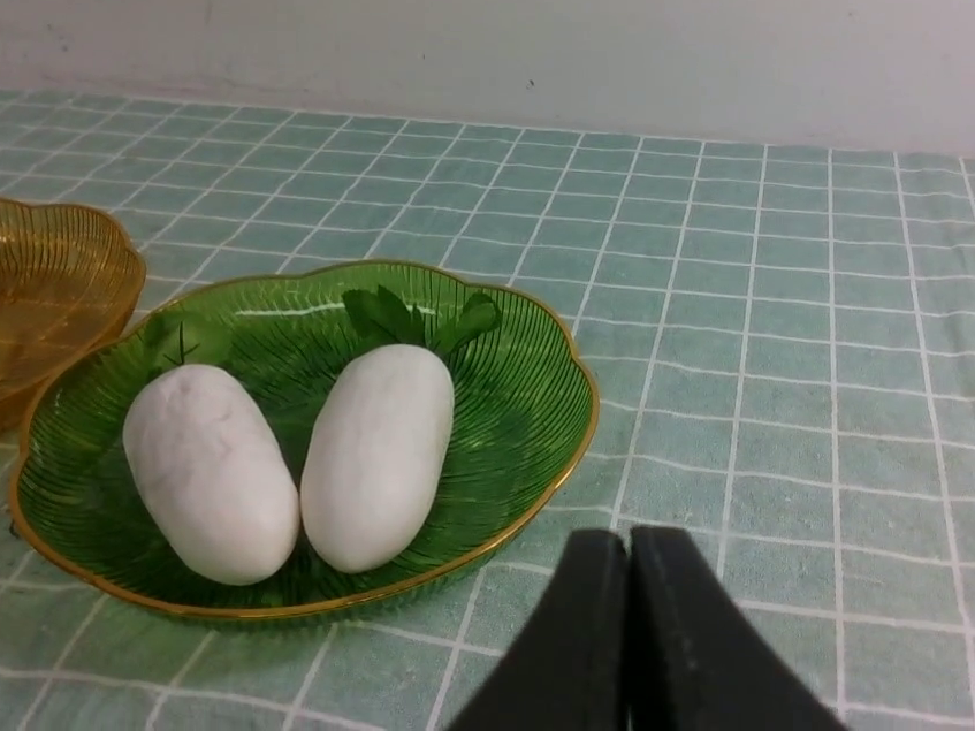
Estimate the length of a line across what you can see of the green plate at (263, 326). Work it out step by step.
Real span ≈ 24.6 cm
Opposite edges: (11, 488), (598, 403)
Apparent span = sqrt((598 - 11)^2 + (488 - 403)^2) = 593 px
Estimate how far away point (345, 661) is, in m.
0.394
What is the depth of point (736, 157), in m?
0.791
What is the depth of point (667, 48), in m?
0.788
